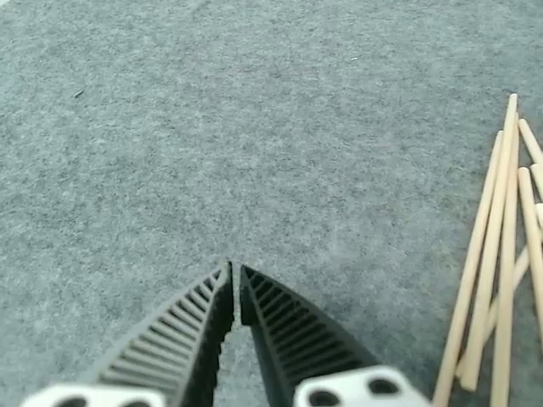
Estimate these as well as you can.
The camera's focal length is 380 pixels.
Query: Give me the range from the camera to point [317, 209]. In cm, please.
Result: Approximately 19.1 cm.
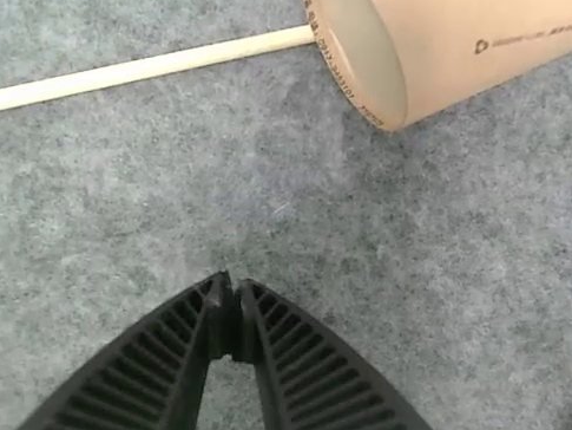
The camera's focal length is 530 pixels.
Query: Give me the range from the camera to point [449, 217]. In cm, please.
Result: Approximately 16.7 cm.
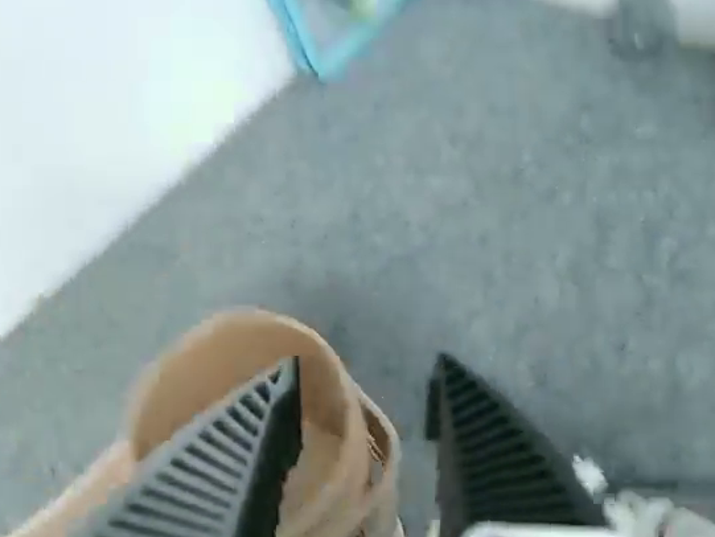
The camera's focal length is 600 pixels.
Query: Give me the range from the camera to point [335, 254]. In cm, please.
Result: Approximately 44.2 cm.
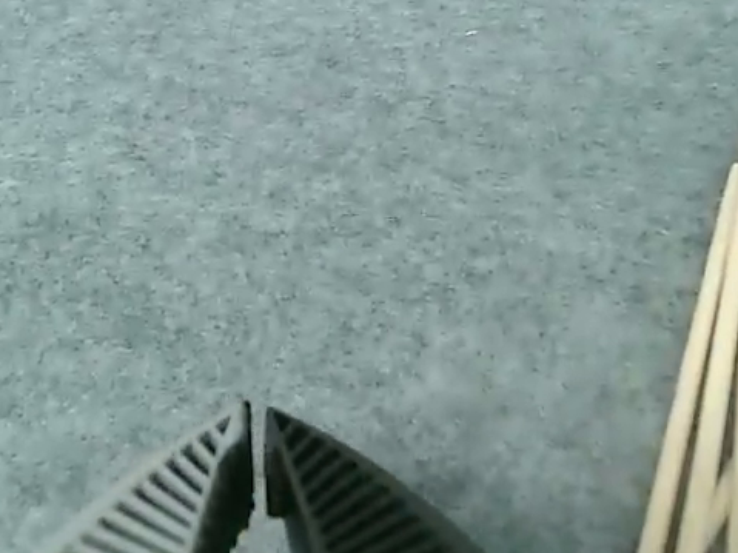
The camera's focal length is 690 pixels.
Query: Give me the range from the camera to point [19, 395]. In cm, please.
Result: Approximately 18.2 cm.
